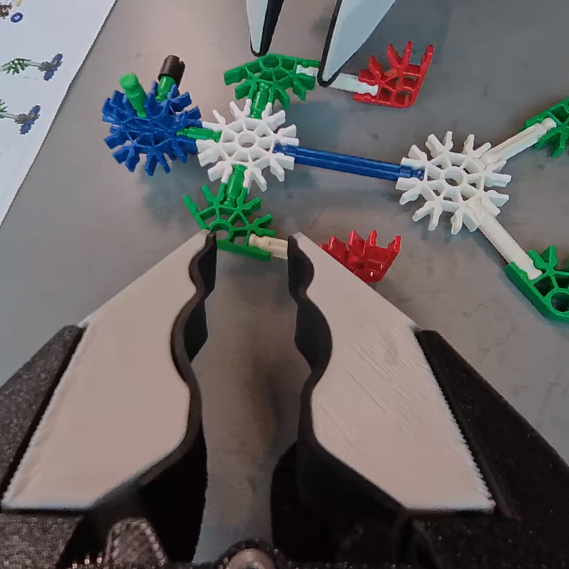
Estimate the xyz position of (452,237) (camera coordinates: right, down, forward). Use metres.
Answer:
(0.060, -0.017, 0.169)

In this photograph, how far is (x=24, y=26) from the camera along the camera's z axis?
0.230 meters

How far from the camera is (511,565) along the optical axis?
0.058m

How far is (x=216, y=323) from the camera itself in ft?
0.549

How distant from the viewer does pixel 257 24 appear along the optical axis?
0.169m

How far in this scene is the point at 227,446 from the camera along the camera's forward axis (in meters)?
0.153

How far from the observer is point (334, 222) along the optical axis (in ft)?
0.577

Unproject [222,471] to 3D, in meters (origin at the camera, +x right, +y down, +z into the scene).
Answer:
(-0.021, 0.062, 0.150)

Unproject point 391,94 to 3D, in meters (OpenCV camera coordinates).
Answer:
(0.042, -0.075, 0.184)

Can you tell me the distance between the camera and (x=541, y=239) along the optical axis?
0.165m

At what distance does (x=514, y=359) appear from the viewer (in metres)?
0.153

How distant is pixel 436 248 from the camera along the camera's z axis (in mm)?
168
